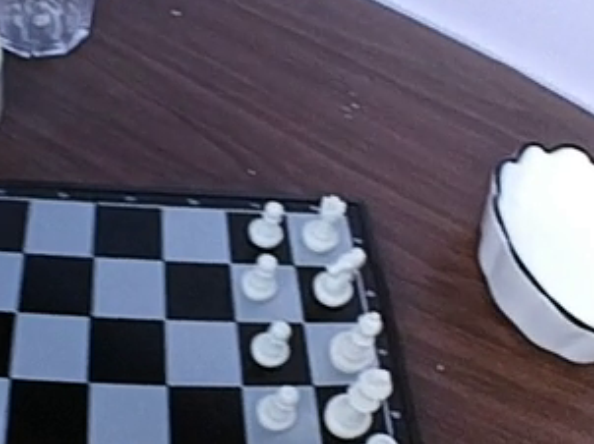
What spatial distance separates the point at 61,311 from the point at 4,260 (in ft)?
0.123

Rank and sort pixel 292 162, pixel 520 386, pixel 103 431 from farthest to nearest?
1. pixel 292 162
2. pixel 520 386
3. pixel 103 431

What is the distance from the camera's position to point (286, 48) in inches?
18.14

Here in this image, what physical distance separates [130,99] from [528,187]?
246 mm

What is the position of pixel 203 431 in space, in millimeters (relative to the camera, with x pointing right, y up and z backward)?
(-36, -85, -259)

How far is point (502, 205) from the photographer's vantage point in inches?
14.60

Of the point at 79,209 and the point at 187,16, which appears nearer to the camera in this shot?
the point at 79,209

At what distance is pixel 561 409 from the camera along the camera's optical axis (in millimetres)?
331

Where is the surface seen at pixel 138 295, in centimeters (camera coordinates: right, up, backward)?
(-7.0, -3.3, -28.9)

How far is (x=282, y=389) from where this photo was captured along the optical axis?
25.9 cm

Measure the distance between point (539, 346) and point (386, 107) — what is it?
0.189m

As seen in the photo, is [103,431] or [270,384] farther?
[270,384]

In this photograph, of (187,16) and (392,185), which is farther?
(187,16)

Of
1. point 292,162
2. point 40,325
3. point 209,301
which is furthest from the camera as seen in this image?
point 292,162

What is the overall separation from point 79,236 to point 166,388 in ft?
0.279

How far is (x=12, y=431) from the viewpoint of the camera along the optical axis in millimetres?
234

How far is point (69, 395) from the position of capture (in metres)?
0.251

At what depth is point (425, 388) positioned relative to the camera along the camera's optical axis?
0.318m

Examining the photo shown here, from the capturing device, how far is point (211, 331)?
0.288 m

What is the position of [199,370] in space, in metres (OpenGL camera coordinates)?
(-0.040, -0.063, -0.275)

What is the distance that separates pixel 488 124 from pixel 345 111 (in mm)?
113

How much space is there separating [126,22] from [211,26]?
6.0 cm

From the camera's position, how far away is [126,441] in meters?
0.247
